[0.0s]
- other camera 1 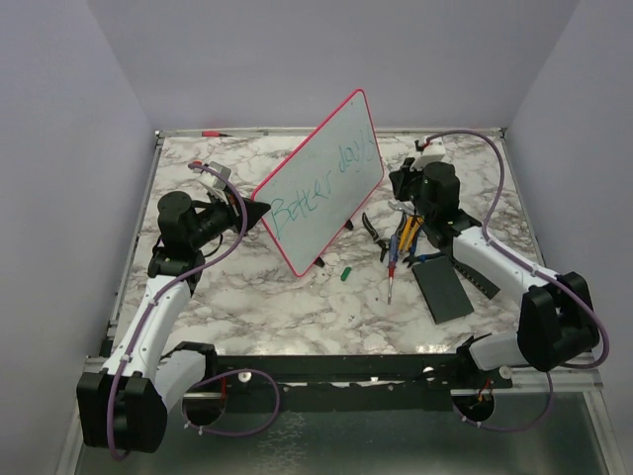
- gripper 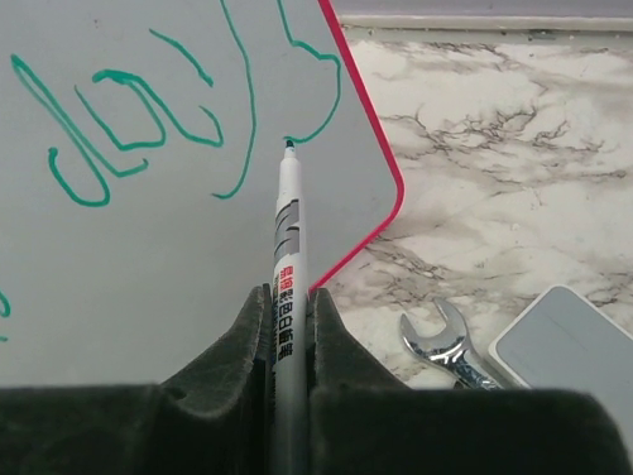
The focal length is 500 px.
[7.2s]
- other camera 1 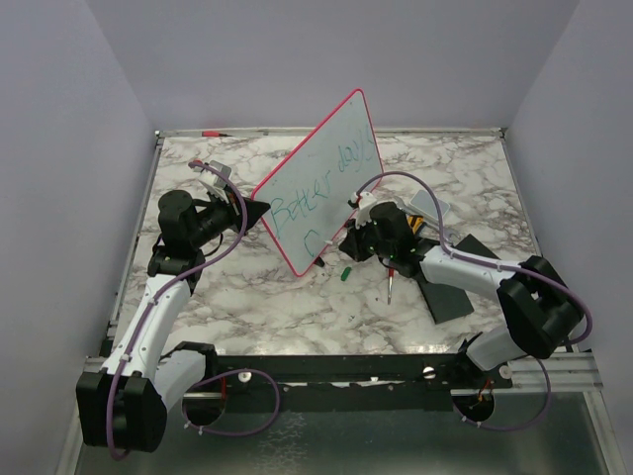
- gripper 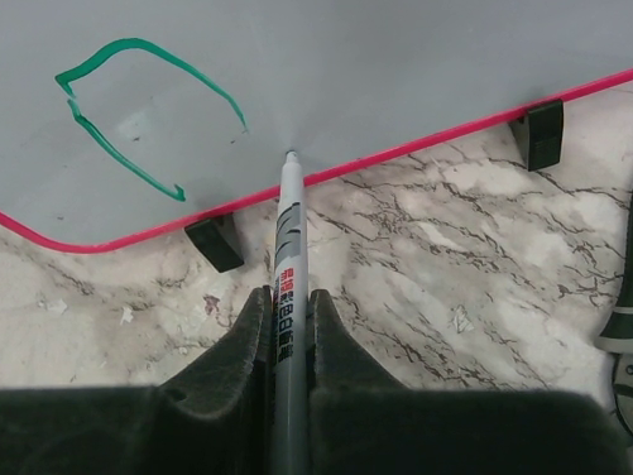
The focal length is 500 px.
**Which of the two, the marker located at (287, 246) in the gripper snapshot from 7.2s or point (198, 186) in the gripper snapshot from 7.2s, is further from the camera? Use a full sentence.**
Of the two, the marker located at (287, 246) in the gripper snapshot from 7.2s and point (198, 186) in the gripper snapshot from 7.2s, the farther is point (198, 186) in the gripper snapshot from 7.2s.

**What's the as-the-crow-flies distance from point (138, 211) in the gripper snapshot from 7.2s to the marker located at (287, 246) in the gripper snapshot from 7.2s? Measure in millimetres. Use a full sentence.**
Taking depth into account, point (138, 211) in the gripper snapshot from 7.2s and the marker located at (287, 246) in the gripper snapshot from 7.2s are 91 millimetres apart.

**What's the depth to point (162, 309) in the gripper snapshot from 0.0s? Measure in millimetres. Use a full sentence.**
Measured from the camera, point (162, 309) in the gripper snapshot from 0.0s is 281 millimetres away.

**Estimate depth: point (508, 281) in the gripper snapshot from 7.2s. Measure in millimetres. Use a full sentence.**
The image puts point (508, 281) in the gripper snapshot from 7.2s at a depth of 207 millimetres.

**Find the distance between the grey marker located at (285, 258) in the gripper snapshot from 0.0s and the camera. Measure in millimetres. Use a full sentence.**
The grey marker located at (285, 258) in the gripper snapshot from 0.0s has a depth from the camera of 149 millimetres.

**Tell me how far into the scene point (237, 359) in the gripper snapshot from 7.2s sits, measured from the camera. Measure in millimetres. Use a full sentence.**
Point (237, 359) in the gripper snapshot from 7.2s appears at a camera distance of 93 millimetres.

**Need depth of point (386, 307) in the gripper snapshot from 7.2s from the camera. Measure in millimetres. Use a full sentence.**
Judging by eye, point (386, 307) in the gripper snapshot from 7.2s is 218 millimetres from the camera.

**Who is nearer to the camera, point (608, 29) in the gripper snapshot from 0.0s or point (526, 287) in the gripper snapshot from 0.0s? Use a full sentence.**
When point (608, 29) in the gripper snapshot from 0.0s and point (526, 287) in the gripper snapshot from 0.0s are compared by distance to the camera, the closer is point (526, 287) in the gripper snapshot from 0.0s.

